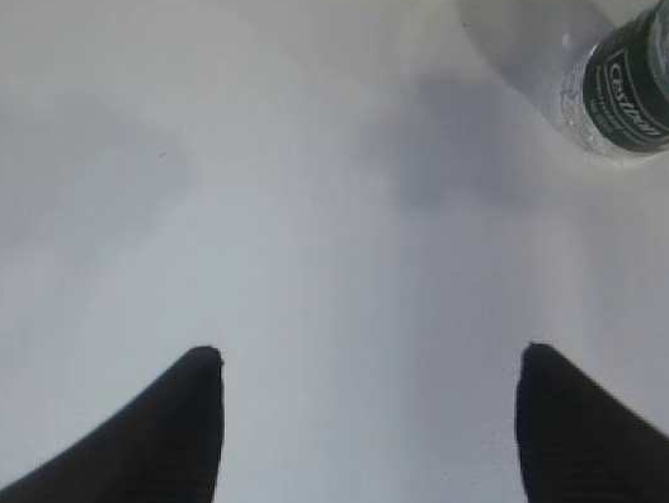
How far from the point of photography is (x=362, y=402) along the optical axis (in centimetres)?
28.8

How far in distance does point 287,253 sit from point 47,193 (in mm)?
107

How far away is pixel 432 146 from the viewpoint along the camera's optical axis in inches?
11.49

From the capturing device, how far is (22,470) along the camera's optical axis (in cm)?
27.7

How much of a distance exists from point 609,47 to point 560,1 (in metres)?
0.060

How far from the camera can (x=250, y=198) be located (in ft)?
0.936

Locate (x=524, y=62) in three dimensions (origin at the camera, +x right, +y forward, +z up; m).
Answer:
(0.092, 0.296, 0.091)

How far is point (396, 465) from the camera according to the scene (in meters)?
0.288

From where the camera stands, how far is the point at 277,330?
0.285m

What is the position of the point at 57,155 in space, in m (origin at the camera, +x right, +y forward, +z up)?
(-0.121, 0.280, 0.042)

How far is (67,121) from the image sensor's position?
0.919 feet

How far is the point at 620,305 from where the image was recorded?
0.976 ft

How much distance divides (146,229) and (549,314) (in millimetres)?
190

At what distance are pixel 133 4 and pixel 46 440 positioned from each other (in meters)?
0.194

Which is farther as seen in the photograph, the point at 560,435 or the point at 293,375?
the point at 293,375

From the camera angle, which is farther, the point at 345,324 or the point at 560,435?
the point at 345,324

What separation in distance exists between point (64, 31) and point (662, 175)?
0.287 metres

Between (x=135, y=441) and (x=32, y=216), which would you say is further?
(x=32, y=216)

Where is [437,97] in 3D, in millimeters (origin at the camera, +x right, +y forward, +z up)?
(49, 292, 73)

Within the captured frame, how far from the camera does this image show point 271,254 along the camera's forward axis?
0.937ft

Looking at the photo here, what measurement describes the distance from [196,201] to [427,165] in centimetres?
10.8
